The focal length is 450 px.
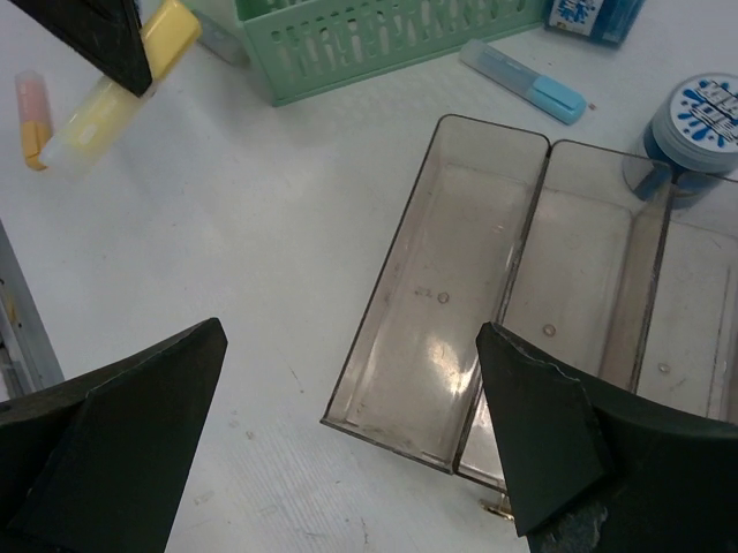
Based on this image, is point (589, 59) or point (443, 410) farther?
point (589, 59)

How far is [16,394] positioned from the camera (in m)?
0.357

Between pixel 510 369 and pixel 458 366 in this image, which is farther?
pixel 458 366

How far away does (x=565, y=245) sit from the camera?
0.340 metres

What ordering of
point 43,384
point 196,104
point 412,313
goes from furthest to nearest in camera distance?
point 196,104
point 43,384
point 412,313

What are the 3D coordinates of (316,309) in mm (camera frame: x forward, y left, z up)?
(348, 41, -20)

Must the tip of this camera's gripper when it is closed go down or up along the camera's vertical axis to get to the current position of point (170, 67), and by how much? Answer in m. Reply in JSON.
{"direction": "up", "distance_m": 0.140}

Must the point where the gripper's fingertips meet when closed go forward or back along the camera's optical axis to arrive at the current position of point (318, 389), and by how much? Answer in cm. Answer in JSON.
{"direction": "forward", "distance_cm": 17.8}

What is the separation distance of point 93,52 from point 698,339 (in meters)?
0.407

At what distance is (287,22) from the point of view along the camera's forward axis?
0.339 m

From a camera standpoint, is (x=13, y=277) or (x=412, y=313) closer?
(x=412, y=313)

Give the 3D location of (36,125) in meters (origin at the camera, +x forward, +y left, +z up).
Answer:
(0.425, 0.317, 0.151)

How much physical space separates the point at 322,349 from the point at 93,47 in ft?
0.748

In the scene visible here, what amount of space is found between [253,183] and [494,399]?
1.033ft

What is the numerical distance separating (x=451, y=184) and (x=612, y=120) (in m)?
0.144

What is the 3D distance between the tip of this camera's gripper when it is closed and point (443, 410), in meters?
0.187

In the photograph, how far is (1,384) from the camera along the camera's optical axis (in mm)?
355

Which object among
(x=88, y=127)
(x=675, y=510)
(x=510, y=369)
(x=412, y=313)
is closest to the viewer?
(x=675, y=510)

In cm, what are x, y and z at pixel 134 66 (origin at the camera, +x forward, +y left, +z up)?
(23.8, 12.5, 11.6)

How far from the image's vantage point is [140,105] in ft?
0.843

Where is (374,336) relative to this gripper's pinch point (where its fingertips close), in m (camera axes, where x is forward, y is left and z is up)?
(0.182, -0.010, -0.023)

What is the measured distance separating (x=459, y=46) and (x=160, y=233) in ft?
1.024

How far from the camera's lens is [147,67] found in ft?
0.793

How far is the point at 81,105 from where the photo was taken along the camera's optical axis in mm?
245

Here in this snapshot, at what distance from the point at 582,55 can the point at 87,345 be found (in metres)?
0.485

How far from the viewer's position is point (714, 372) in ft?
0.984

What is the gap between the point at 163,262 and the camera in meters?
0.377
